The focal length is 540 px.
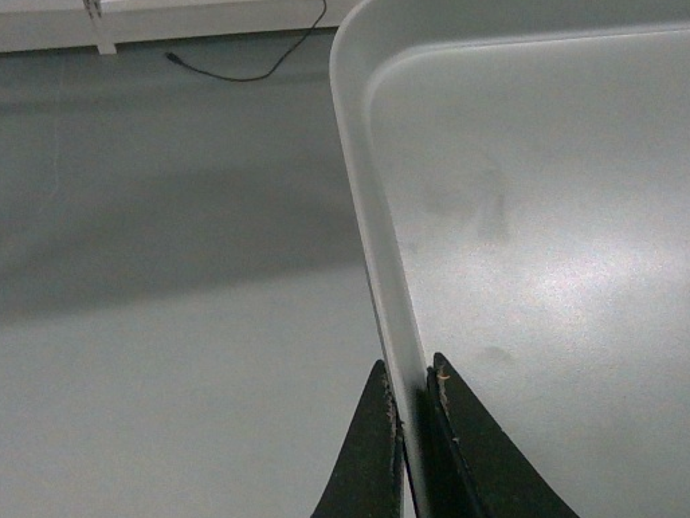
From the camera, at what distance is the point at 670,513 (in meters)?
0.10

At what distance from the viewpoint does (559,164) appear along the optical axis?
12.7cm

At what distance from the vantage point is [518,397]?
0.332 feet

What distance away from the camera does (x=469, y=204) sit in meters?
0.12

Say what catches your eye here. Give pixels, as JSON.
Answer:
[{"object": "grey floor", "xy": [122, 273]}]

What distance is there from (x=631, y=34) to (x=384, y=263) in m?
0.10

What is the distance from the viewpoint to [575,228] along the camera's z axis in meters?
0.12

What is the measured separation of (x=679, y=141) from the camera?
0.13 m

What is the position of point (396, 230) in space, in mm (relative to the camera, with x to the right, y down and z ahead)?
(11, -6, 116)

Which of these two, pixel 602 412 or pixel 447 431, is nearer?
pixel 447 431

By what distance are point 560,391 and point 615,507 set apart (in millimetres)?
24

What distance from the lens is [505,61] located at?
0.466 feet

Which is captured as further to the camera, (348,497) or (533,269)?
(533,269)

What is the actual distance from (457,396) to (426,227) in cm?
4.5

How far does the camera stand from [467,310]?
106mm

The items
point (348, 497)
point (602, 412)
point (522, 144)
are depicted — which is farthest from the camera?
point (522, 144)

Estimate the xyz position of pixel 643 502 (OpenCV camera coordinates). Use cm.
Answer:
(5.7, 4.7, 10.1)

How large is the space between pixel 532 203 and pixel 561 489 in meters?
0.06
